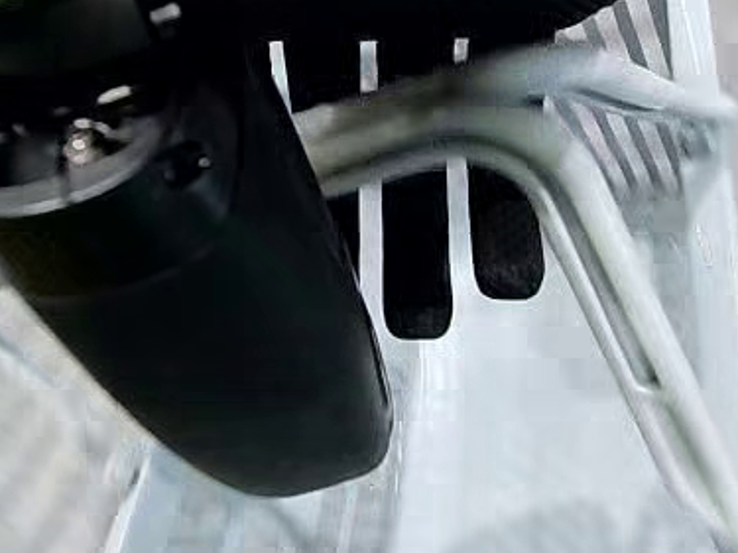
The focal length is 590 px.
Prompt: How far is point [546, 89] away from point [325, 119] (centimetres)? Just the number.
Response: 4

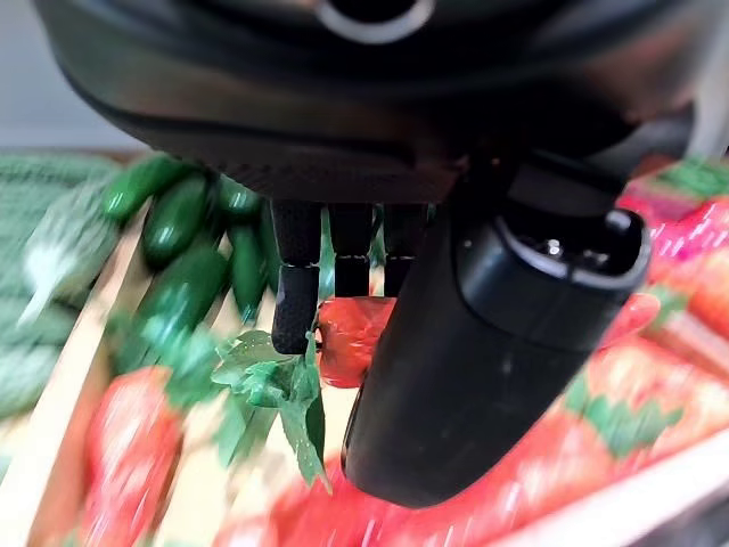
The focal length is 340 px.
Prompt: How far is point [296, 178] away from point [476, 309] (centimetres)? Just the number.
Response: 5

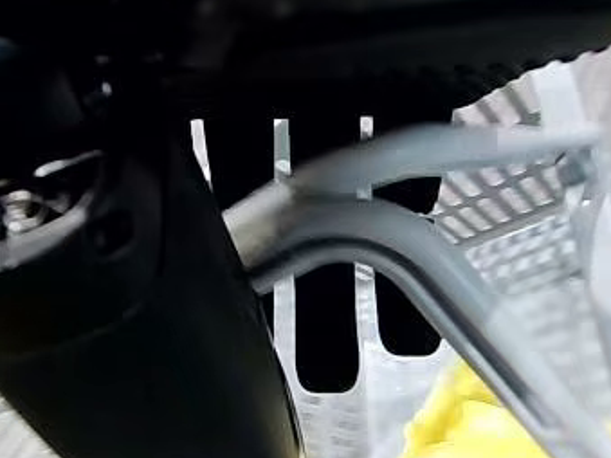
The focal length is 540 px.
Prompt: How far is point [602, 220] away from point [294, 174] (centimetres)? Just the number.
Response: 19

